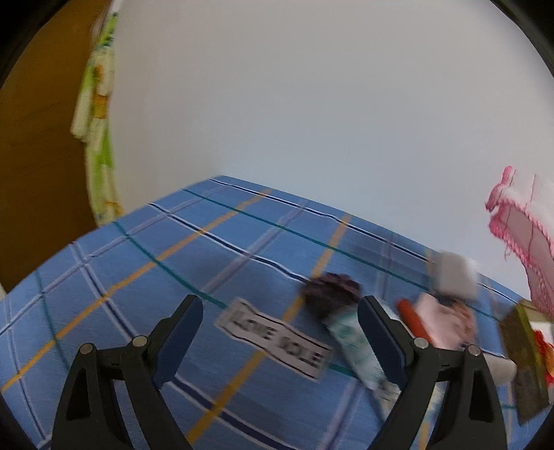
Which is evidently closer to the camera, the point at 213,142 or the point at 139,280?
the point at 139,280

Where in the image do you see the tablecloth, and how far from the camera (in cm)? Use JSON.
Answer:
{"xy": [139, 277], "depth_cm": 20.6}

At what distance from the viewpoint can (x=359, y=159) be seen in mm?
336

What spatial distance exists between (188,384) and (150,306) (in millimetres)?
91

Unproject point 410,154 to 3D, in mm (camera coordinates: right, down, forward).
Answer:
(216, -134, 287)

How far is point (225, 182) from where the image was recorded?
45.9 cm

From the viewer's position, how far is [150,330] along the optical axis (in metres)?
0.16

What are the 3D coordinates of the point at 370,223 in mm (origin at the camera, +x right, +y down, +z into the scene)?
(172, -24, 379)

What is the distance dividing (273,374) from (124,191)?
3.541 feet

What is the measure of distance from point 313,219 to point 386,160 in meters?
0.17

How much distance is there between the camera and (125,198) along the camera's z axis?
857mm

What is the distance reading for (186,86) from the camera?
0.42m

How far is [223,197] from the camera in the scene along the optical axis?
1.309 feet

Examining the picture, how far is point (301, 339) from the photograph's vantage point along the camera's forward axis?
181mm

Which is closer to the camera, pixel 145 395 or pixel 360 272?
pixel 145 395

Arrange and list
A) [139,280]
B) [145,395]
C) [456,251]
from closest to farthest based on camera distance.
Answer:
[145,395]
[139,280]
[456,251]

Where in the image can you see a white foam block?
[454, 273]

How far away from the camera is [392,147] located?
0.30 meters

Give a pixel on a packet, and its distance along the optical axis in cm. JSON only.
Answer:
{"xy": [357, 346], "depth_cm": 15.3}

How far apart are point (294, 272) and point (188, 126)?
1.586ft
